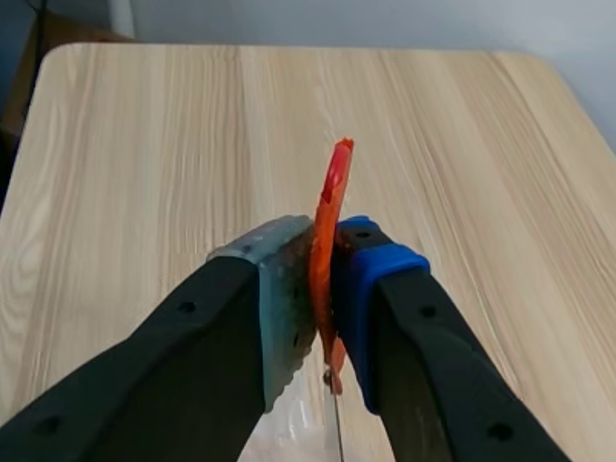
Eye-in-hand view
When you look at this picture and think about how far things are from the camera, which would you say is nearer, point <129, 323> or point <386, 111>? point <129, 323>
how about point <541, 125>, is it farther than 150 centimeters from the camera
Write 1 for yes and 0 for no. 0
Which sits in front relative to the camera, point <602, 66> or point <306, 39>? point <602, 66>
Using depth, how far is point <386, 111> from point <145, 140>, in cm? 24.6
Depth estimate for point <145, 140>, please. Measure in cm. 58.4
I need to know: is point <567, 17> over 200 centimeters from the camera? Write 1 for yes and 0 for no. 0
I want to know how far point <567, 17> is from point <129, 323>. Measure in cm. 59.6
